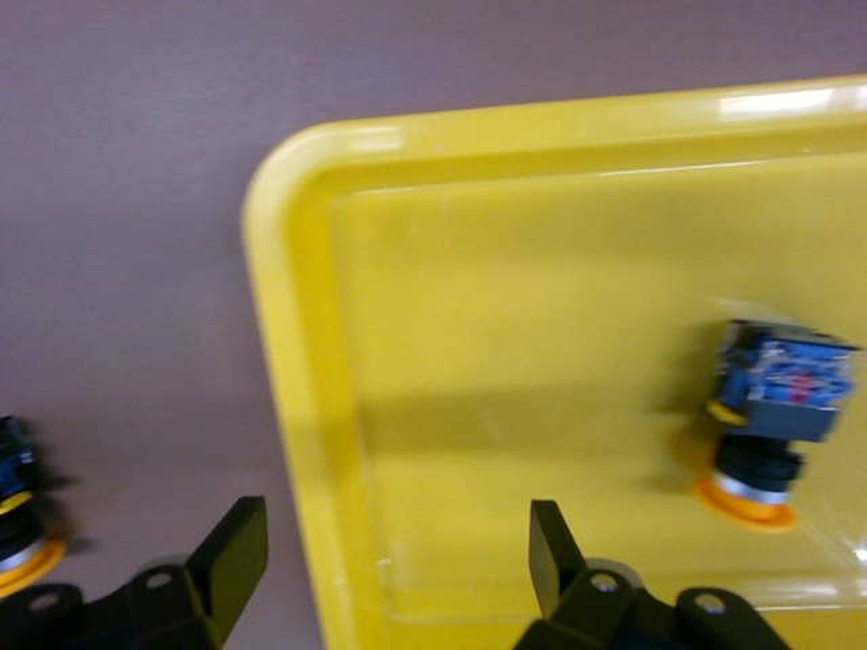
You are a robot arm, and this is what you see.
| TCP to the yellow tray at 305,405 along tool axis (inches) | 1.8 |
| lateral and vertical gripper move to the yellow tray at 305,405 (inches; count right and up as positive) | (-1.6, 0.9) |
